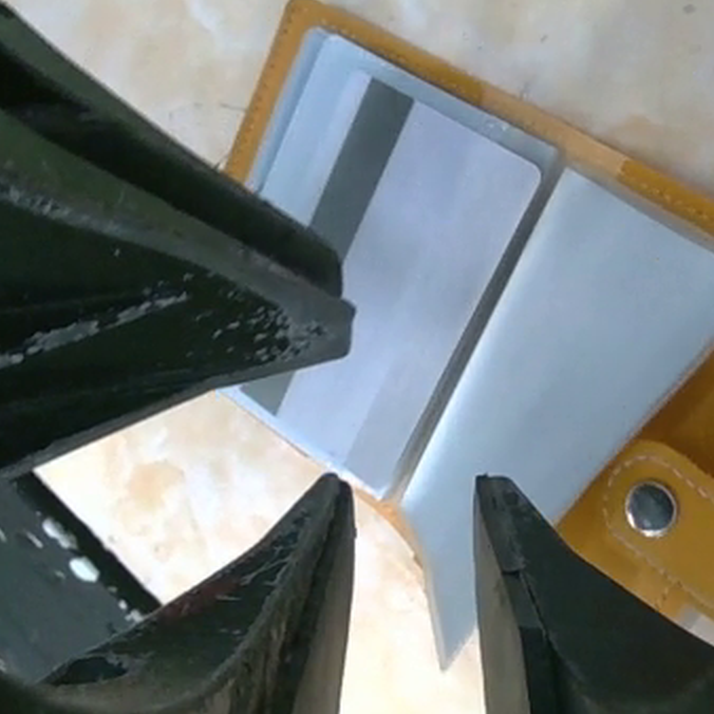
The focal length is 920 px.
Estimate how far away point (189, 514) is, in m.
0.267
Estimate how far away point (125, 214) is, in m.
0.139
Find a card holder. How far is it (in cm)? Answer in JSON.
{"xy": [698, 442], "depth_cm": 17.3}
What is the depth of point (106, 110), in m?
0.152
